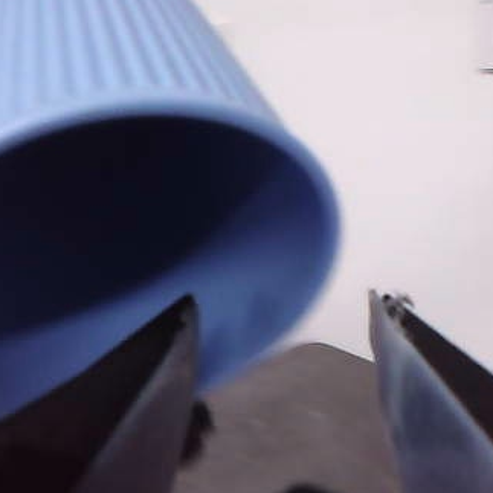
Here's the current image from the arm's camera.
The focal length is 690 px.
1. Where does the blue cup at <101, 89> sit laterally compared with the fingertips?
Left: 0.03 m
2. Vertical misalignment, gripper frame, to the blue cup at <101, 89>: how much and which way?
Up: 0.05 m
